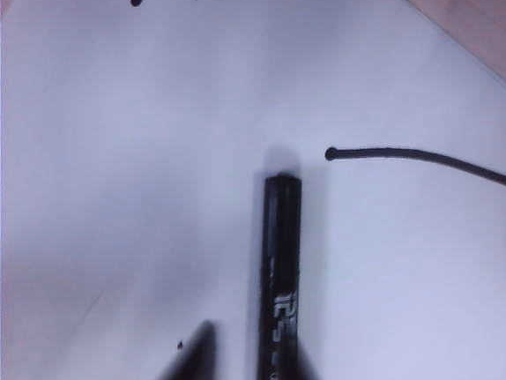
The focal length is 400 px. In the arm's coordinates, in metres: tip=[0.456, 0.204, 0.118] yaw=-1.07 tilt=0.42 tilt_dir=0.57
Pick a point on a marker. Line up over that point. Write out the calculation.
Marker: pixel (280, 276)
Where the gripper would land: (271, 244)
Gap right in the image ≈ 0.004 m
Gap up in the image ≈ -0.012 m
Image right, in the arm's axes = (cos(yaw), sin(yaw)) = (cos(-1.07), sin(-1.07)) = (0.480, -0.877)
Image up, in the arm's axes = (-sin(yaw), cos(yaw)) = (0.877, 0.480)
Move = gap right * image right + gap up * image up = 0.004 * (0.480, -0.877) + (-0.012) * (0.877, 0.480) = (-0.009, -0.009) m
Goal = tip + move = (0.456, 0.204) + (-0.009, -0.009) = (0.447, 0.195) m
Length of the move = sqrt((-0.009)^2 + (-0.009)^2) = 0.013 m
Lined up before moving (within 0.02 m)? 0.013 < 0.02, so yes
